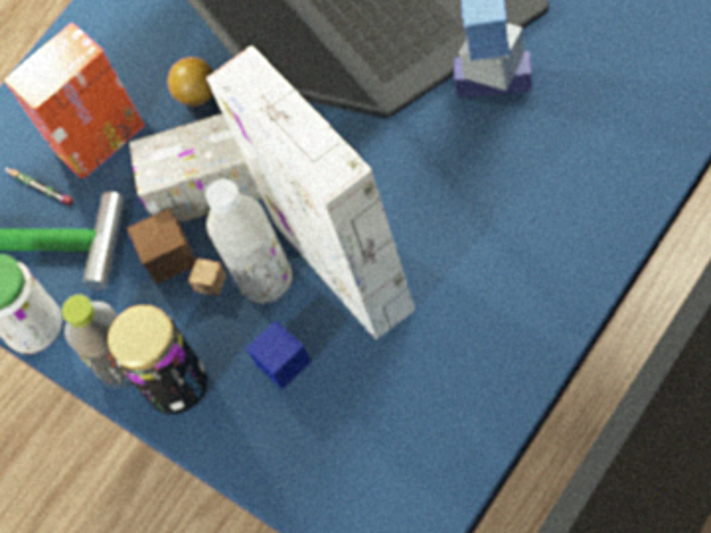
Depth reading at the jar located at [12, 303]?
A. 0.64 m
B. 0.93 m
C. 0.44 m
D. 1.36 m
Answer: D
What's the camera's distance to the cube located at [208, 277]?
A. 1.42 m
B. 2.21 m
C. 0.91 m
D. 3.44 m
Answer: A
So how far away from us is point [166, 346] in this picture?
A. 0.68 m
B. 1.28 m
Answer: B
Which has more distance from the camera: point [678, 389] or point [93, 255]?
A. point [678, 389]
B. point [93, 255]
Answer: B
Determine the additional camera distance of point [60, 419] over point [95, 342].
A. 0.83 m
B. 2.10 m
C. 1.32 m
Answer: A
